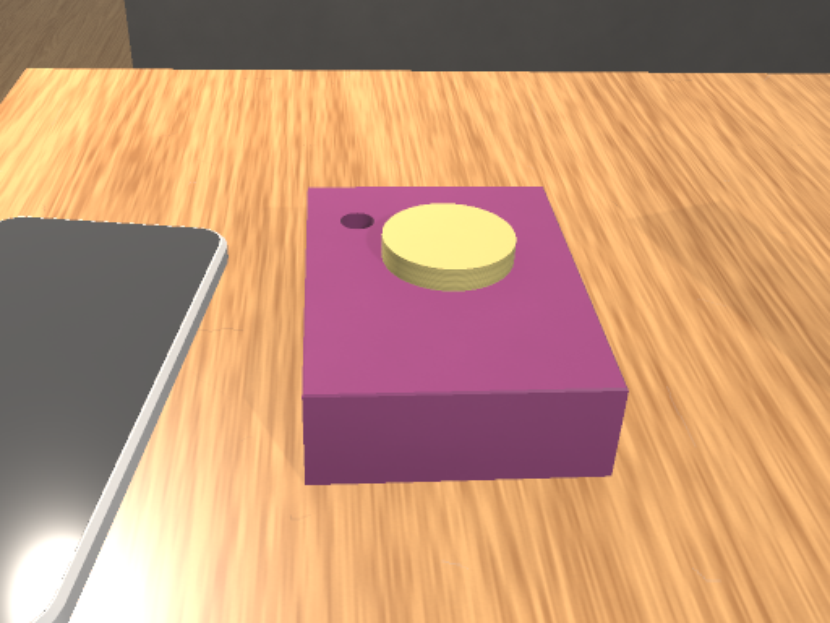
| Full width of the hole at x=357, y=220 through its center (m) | 0.010 |
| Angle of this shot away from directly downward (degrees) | 56 |
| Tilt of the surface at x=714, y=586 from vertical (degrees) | 90 |
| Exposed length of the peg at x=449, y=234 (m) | 0.006 |
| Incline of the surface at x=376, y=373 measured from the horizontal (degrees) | 0 |
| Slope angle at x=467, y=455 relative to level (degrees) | 90 |
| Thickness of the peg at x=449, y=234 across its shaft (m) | 0.035 |
